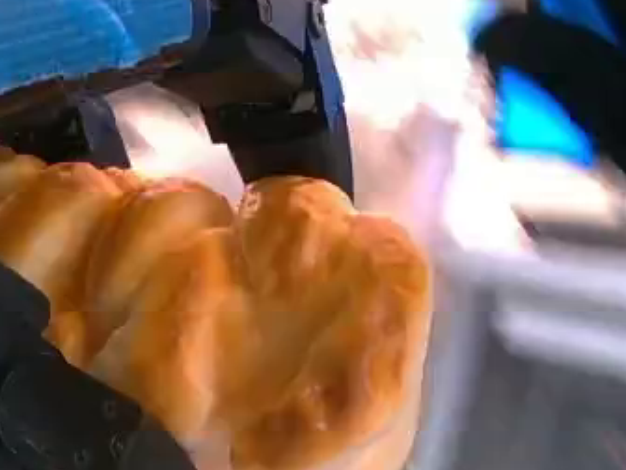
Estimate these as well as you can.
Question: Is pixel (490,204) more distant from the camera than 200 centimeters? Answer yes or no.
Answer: No.

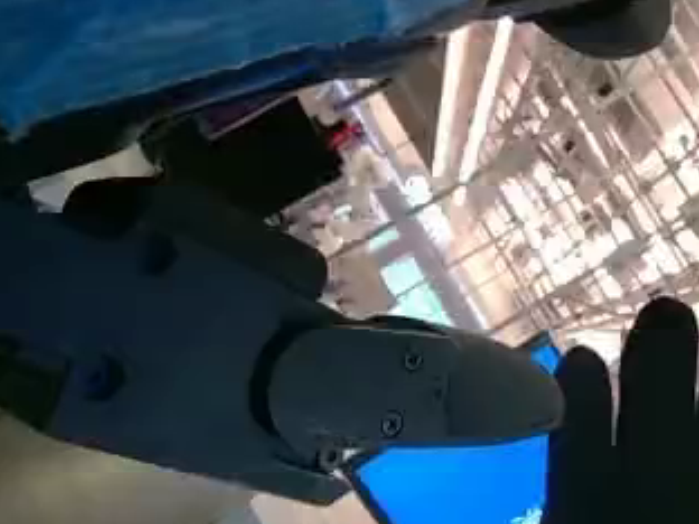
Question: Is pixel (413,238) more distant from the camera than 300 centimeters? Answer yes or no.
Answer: Yes.

